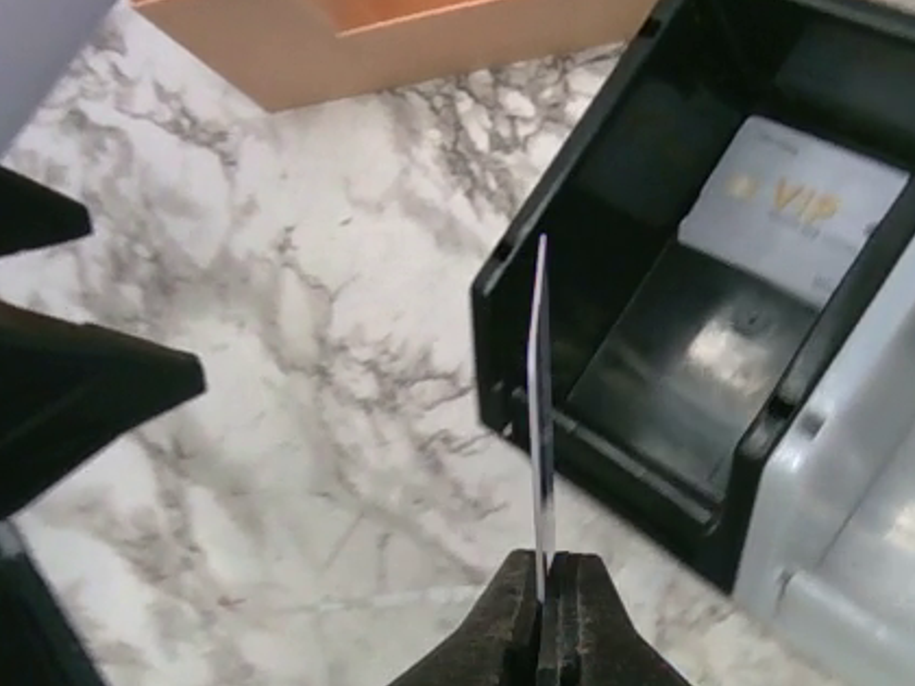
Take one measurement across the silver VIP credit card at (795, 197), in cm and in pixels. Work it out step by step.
Actual size: about 5.8 cm
Endpoints: (758, 275), (823, 142)
Size in pixels = sqrt((823 - 758)^2 + (275 - 142)^2) = 148 px
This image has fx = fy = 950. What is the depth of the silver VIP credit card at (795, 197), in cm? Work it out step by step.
Distance from the camera = focal length * actual size / size in pixels = 950 * 5.8 / 148 = 37.2 cm
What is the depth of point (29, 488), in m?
0.262
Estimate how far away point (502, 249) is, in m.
0.319
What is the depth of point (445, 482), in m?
0.400
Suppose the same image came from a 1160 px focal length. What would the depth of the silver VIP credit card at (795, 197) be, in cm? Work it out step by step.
Distance from the camera = focal length * actual size / size in pixels = 1160 * 5.8 / 148 = 45.5 cm
